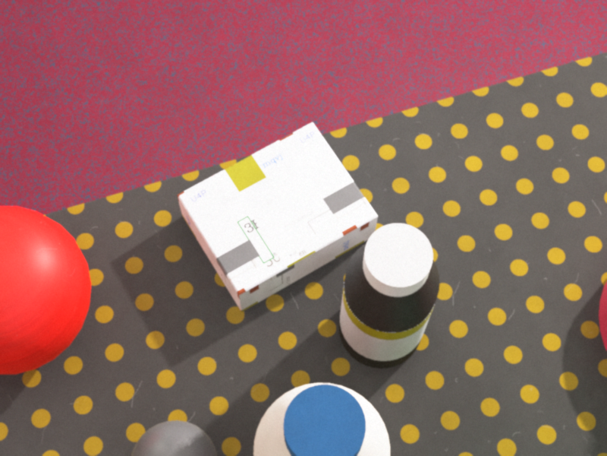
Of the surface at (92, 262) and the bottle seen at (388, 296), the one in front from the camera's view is the bottle seen at (388, 296).
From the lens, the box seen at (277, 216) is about 54.1 centimetres away.
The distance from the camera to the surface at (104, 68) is 141.4 centimetres.
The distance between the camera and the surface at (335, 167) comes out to 55.2 centimetres.
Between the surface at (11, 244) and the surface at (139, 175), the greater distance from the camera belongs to the surface at (139, 175).
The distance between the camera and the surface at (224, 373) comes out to 53.7 centimetres.
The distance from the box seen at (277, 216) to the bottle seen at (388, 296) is 10.5 centimetres.
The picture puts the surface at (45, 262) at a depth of 48.6 centimetres.
